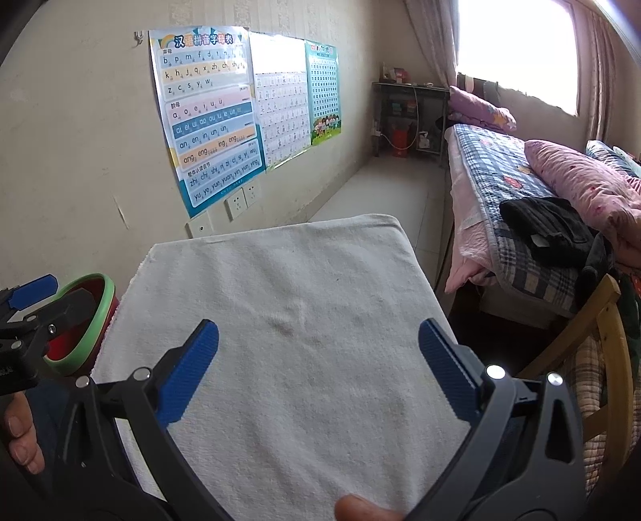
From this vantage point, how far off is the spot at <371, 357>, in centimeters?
27.0 cm

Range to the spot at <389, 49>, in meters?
1.745 m

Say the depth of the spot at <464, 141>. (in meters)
1.043 m

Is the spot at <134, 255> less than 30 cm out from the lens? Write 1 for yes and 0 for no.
0

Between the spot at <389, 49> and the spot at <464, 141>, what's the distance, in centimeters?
158.3 cm

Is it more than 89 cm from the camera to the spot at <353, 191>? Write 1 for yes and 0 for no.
1

